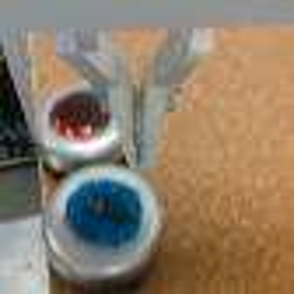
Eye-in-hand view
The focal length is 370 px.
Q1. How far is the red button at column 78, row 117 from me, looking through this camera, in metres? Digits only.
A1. 0.242

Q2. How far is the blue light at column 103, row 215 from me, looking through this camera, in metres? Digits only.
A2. 0.199

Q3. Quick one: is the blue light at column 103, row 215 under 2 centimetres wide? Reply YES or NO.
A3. NO

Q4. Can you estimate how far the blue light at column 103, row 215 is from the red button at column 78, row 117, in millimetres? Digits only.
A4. 75

